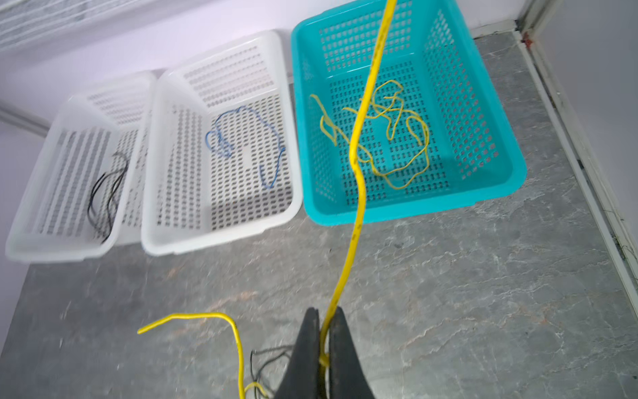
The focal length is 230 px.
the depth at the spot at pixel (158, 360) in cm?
The spot at pixel (158, 360) sits about 41.0cm away.
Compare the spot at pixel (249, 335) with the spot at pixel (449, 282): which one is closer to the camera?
The nearer one is the spot at pixel (449, 282).
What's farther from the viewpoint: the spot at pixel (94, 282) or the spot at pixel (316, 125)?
The spot at pixel (94, 282) is farther.
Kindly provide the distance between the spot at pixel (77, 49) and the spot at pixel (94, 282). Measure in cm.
Roughly 44.4cm.
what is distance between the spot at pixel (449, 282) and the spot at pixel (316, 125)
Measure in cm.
30.4cm
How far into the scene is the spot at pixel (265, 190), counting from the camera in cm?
Looks like 43.4cm.
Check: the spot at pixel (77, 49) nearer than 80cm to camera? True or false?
true
